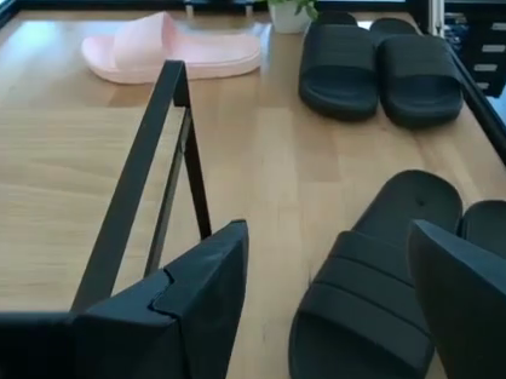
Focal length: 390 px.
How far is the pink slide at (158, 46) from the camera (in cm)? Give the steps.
Actual size ≈ 24.6 cm
Endpoints: (83, 52), (259, 40)
Size in the image = √((259 - 83)² + (52 - 40)²) = 176 px
Depth = focal length × actual size / size in the image = 390 × 24.6 / 176 = 54.5 cm
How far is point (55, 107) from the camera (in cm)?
47.8
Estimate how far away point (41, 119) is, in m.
0.23
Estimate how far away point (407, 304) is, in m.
0.25
